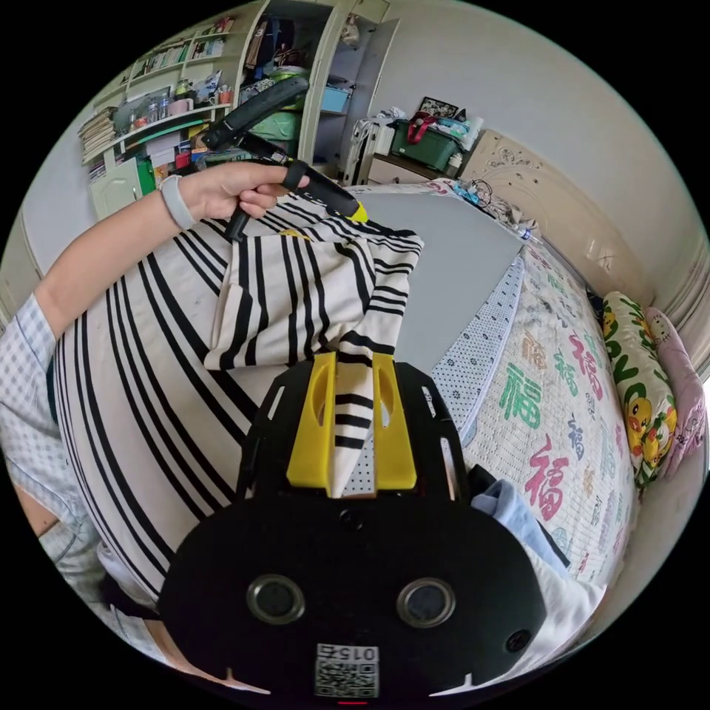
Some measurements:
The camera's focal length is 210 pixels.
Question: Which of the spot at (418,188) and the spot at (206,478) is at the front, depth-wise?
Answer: spot at (206,478)

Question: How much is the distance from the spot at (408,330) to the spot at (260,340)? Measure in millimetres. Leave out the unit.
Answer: 167

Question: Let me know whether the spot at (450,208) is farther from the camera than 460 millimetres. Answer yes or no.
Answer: yes

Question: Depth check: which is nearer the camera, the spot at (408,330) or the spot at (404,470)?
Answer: spot at (404,470)

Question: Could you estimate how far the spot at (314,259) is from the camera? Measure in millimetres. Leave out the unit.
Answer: 273

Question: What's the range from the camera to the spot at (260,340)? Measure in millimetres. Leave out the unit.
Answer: 191

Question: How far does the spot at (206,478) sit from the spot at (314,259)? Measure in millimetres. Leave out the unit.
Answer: 286

